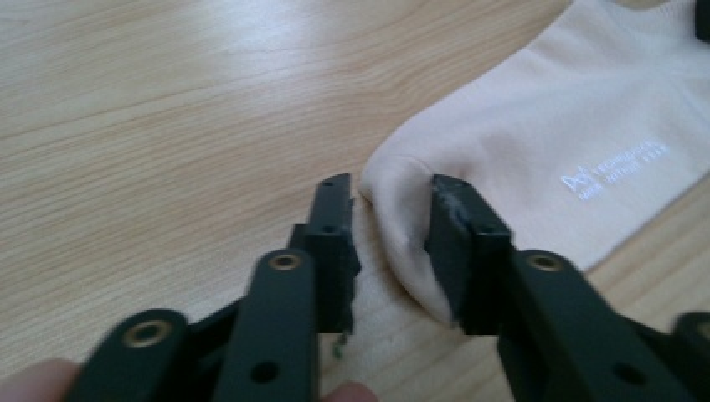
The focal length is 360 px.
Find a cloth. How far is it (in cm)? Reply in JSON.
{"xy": [573, 134], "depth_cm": 11.6}
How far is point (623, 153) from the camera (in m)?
0.118
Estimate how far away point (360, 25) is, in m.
0.159
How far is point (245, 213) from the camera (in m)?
0.114
